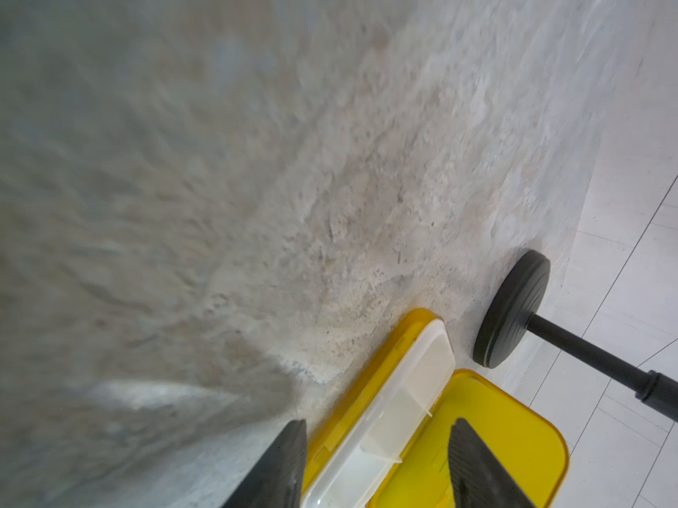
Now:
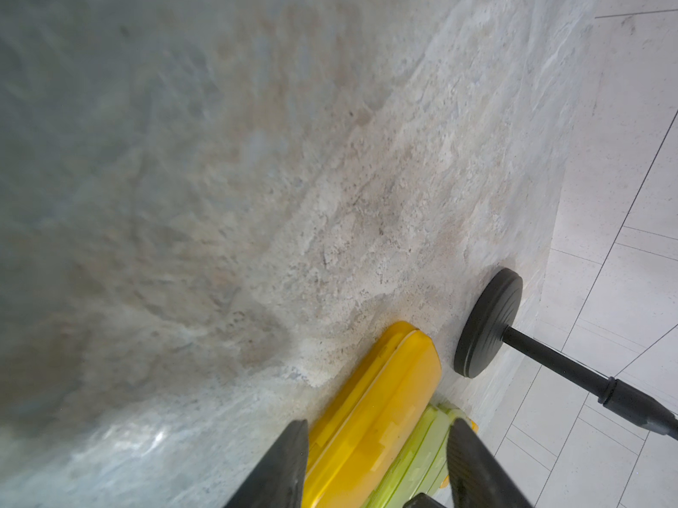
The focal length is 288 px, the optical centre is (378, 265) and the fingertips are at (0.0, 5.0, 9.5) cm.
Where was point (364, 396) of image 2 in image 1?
[379, 392]
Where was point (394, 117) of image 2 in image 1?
[420, 43]
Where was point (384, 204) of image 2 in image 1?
[404, 163]
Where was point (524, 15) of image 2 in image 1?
out of view
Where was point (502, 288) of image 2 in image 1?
[529, 272]
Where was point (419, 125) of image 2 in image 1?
[449, 59]
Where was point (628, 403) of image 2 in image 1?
[673, 399]
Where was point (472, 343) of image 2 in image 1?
[495, 332]
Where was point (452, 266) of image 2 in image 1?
[477, 245]
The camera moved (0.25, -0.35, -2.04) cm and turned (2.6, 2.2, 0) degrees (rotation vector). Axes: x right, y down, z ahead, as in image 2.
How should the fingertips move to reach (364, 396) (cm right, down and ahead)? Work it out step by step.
Same point in image 1: (379, 392)
Lens distortion: small, but non-square pixels can throw off triangulation
Depth ≈ 13.7 cm
Right of the camera ≈ -0.6 cm
Down from the camera ≈ 5.8 cm
Offset = (right, down, depth) - fingertips = (-0.6, 5.8, 13.7) - (0.0, 5.0, 9.5) = (-0.6, 0.8, 4.2) cm
Between the fingers? no
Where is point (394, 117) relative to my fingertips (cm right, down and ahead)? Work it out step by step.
Same point in image 1: (420, 43)
Lens distortion: small
Corrected for the turn = (420, 43) rotated by (-2.6, -2.2, 0) degrees = (408, 64)
Shift in y = 64 - 117 = -53 px
Pixels from centre = 64 - 265 = -201 px
Depth = (focal length × move down - pixels from centre × move ahead) / shift = (288 × (-0.35) - (-201) × (-2.04)) / (-53) = (-100.8 - 410.04) / (-53) = -510.84 / (-53) = 9.6 cm
Right of the camera ≈ 0.6 cm
Down from the camera ≈ -4.7 cm
Offset = (right, down, depth) - fingertips = (0.6, -4.7, 9.6) - (0.0, 5.0, 9.5) = (0.6, -9.7, 0.1) cm
Between the fingers? no
